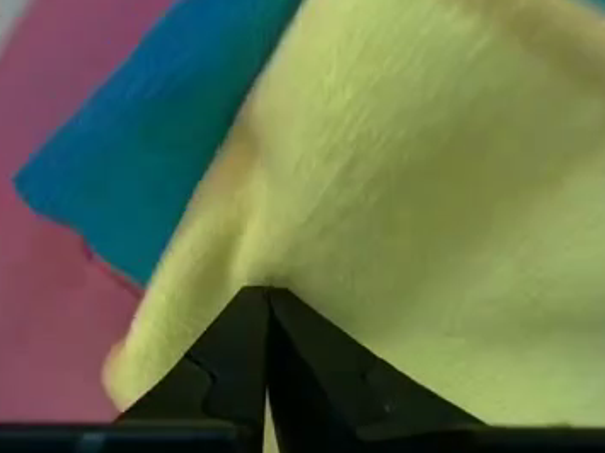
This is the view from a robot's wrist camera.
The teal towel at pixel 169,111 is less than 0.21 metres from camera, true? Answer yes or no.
yes

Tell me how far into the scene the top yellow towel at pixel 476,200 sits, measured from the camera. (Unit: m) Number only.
0.124

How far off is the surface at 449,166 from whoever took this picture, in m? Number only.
0.119

